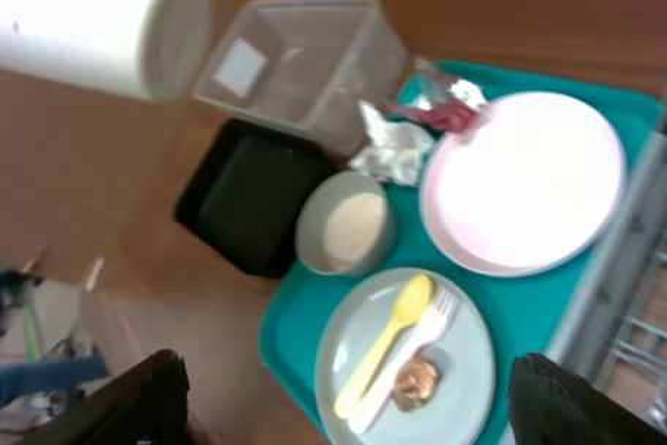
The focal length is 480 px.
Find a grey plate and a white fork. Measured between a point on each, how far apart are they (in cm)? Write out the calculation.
Grey plate: pixel (420, 439), depth ≈ 40.9 cm
White fork: pixel (436, 316), depth ≈ 44.2 cm
Offset in the image plane ≈ 10.1 cm
Depth offset = 44.2 − 40.9 = 3.3 cm
Distance = √(offset in the image plane² + depth offset²) = √(10.1² + 3.3²) = 10.6 cm
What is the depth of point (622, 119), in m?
0.421
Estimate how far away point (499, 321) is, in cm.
41.3
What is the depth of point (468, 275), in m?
0.449
